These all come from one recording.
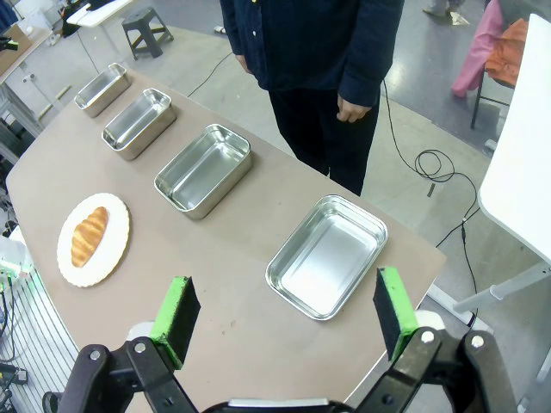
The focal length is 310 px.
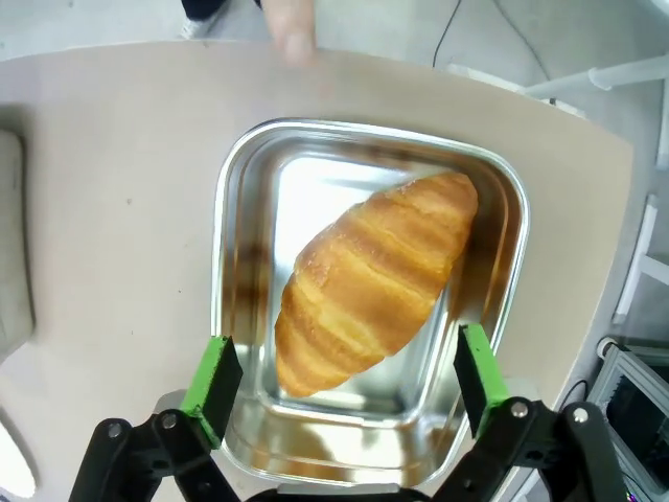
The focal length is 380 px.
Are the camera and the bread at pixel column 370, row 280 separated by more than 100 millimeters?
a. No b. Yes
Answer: b
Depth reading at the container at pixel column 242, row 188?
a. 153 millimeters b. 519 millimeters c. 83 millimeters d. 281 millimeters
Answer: a
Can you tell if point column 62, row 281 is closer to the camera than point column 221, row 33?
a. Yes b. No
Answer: a
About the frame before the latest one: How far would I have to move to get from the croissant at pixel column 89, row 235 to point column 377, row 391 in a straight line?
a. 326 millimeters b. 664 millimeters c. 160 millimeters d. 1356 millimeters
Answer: b
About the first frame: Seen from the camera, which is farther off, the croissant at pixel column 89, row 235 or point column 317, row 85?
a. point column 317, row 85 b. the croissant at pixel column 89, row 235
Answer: a
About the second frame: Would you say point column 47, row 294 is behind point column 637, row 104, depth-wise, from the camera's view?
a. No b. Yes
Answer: a
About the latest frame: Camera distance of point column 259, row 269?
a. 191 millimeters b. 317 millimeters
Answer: a
